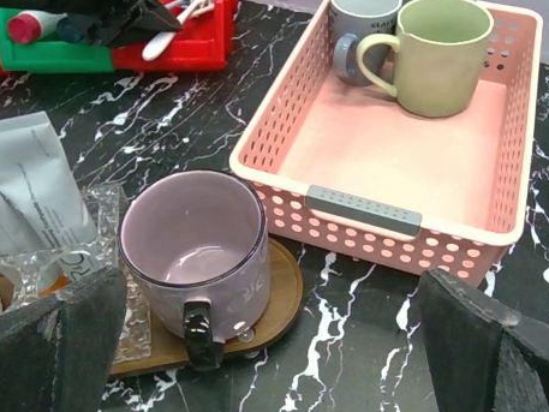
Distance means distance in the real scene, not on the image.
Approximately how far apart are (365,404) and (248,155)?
0.659 feet

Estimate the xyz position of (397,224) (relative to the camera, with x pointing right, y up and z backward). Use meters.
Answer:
(0.083, -0.012, -0.347)

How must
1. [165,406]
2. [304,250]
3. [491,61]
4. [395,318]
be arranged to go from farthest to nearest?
[491,61] → [304,250] → [395,318] → [165,406]

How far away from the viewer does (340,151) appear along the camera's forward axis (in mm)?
498

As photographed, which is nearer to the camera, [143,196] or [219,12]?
[143,196]

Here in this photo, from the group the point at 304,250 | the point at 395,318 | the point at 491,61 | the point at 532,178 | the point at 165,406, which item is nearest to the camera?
the point at 165,406

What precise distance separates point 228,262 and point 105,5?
271 millimetres

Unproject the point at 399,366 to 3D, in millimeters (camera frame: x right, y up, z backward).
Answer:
(90, -115, -366)

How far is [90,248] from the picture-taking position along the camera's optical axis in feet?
1.035

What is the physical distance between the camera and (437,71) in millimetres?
475

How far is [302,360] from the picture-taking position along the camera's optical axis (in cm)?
37.4

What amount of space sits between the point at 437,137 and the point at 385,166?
0.217ft

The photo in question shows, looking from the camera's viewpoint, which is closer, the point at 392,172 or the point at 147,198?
the point at 147,198

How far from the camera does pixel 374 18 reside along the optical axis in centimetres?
48.3

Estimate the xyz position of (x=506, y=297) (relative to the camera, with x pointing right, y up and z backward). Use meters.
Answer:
(0.181, -0.071, -0.395)

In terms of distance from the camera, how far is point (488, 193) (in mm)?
457

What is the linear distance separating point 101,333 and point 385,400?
0.271 m

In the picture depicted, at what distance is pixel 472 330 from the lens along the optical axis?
0.102 m

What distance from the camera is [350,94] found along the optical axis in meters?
0.551

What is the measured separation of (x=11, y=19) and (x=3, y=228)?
344 millimetres

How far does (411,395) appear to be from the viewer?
0.353 meters

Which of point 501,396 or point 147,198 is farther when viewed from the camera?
point 147,198

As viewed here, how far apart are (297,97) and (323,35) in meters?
0.081
